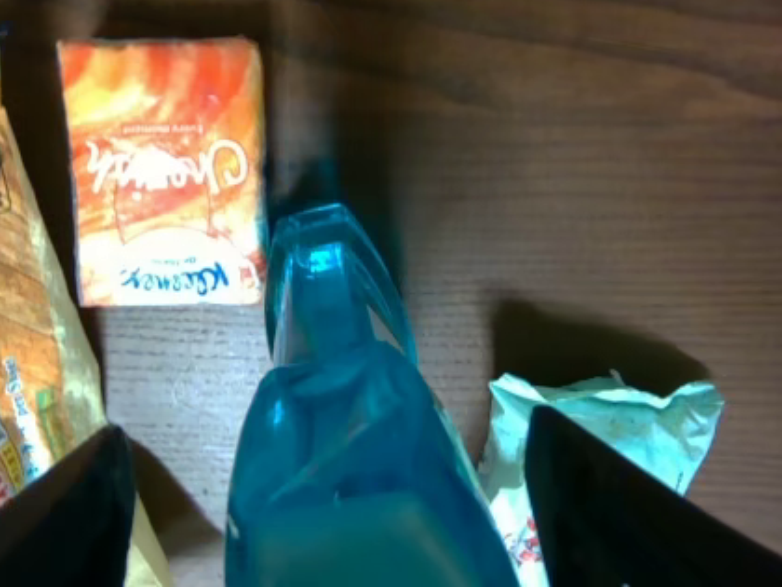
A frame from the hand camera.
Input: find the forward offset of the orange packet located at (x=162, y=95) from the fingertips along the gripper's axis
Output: Roughly 8.4cm.
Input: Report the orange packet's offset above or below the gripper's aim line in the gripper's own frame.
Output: Up: 4.3cm.
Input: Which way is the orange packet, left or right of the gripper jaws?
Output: Left.
